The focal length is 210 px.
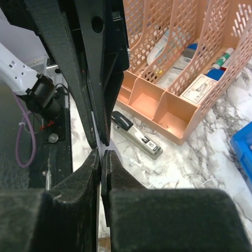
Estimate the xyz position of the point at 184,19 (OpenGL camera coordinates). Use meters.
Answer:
(0.148, 0.267, -0.526)

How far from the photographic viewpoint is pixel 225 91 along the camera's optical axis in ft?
1.761

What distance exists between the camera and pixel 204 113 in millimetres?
502

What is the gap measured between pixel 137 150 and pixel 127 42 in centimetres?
35.9

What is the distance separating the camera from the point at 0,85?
0.750 metres

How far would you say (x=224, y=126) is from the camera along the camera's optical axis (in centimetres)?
49.4

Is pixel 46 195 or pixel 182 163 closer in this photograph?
pixel 46 195

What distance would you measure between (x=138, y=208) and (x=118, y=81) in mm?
162

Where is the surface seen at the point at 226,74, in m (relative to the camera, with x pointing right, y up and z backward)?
(0.223, 0.114, -0.471)

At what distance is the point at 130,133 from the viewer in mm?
483

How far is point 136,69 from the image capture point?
61.1 centimetres

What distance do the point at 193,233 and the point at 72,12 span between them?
0.463ft

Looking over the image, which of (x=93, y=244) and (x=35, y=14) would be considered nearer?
(x=93, y=244)

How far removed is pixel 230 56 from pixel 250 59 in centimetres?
5.9

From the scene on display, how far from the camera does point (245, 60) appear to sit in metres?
0.543

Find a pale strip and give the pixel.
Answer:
(101, 147)

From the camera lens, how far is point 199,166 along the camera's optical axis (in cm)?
46.2

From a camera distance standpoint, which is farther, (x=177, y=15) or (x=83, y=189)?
(x=177, y=15)
